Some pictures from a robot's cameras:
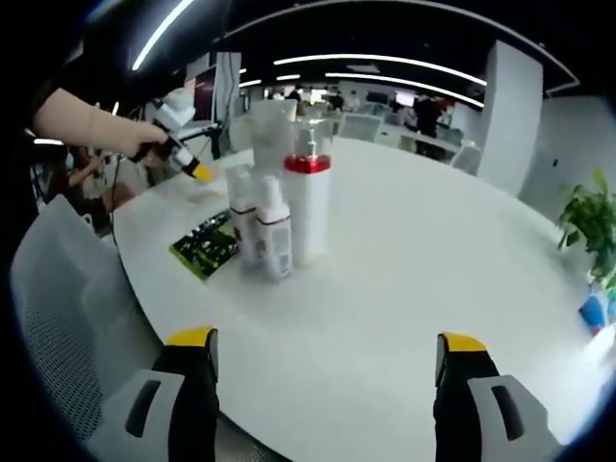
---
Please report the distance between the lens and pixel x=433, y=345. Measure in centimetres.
16.5
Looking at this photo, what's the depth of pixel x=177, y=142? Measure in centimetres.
26.0
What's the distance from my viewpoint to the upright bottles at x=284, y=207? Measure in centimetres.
17.8
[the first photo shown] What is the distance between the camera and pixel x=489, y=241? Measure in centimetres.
32.4
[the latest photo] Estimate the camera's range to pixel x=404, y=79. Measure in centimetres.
320.8
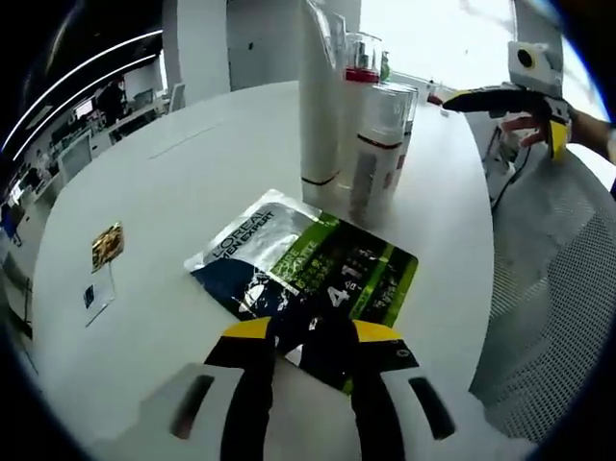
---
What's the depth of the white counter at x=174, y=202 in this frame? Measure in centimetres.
20.8
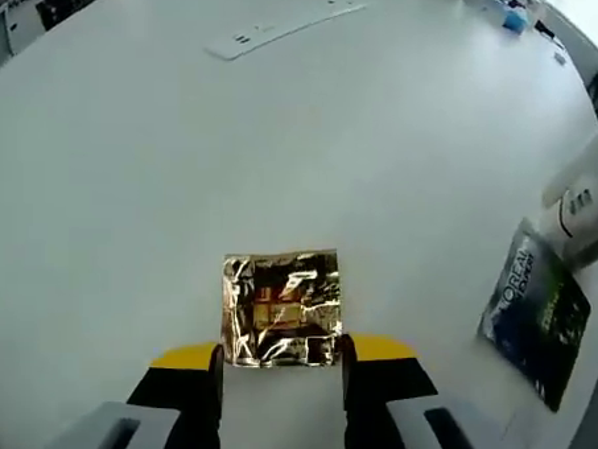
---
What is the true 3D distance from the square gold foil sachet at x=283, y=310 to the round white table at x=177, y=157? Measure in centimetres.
14.3
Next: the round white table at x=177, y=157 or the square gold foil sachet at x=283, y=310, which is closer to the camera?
square gold foil sachet
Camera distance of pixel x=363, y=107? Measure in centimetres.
23.3
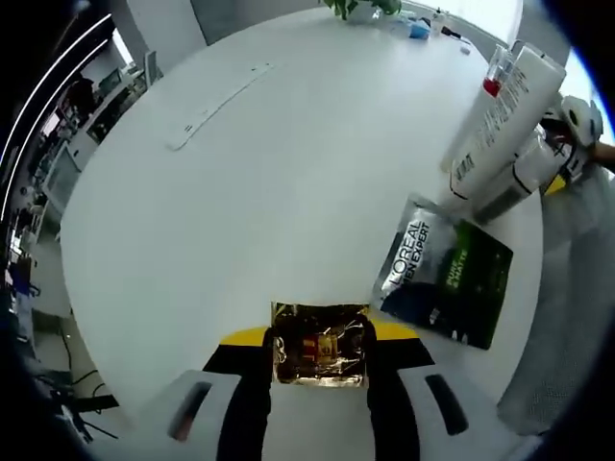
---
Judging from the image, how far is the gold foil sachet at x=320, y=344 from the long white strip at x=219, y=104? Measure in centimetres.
38.3
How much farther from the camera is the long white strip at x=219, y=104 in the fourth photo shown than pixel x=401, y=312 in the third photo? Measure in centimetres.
12.4
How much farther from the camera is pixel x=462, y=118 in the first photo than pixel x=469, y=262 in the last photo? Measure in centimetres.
275.0
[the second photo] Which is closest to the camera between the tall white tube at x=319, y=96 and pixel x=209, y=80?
tall white tube at x=319, y=96
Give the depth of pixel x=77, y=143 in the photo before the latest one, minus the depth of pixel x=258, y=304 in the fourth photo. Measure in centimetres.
3.1
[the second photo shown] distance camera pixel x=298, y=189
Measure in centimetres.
22.0
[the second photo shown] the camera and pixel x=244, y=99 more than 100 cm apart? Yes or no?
No
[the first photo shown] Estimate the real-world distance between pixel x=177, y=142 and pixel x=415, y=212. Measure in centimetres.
47.8
